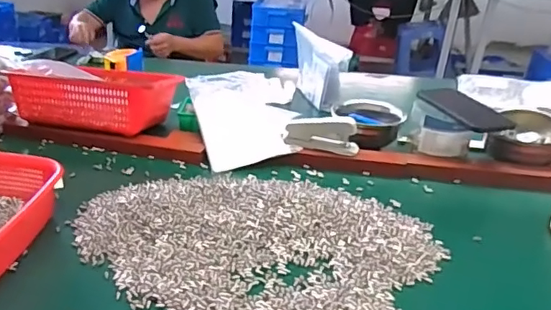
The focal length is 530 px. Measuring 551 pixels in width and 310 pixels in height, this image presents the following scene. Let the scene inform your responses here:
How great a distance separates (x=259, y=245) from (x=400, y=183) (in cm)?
30.6

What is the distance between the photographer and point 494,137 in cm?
97.4

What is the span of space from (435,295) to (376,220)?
0.438 ft

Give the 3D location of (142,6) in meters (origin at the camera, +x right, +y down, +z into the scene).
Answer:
(-0.578, -0.632, 2.220)

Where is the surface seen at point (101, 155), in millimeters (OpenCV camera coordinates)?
(-311, 0, 903)

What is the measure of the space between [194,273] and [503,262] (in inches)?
15.16

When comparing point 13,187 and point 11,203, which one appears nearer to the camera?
point 11,203

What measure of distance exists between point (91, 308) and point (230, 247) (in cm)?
19.5

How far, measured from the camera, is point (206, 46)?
217.7cm

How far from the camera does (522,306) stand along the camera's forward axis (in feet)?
2.112

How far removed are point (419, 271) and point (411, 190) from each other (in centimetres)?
23.6

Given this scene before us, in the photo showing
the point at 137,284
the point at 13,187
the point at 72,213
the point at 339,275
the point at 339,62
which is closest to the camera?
the point at 137,284

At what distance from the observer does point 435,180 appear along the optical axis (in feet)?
2.972

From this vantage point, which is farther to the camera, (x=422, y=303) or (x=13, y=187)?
(x=13, y=187)

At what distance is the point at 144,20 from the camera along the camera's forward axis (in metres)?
2.253

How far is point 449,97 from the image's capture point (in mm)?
964

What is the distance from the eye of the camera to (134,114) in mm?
903

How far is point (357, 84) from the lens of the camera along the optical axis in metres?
1.331

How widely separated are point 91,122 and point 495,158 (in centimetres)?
70.3

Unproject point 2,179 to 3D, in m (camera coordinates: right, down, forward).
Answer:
(-0.438, 0.039, 0.785)

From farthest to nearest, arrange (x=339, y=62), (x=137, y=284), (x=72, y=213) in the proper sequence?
(x=339, y=62) → (x=72, y=213) → (x=137, y=284)

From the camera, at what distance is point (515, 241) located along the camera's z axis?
763mm
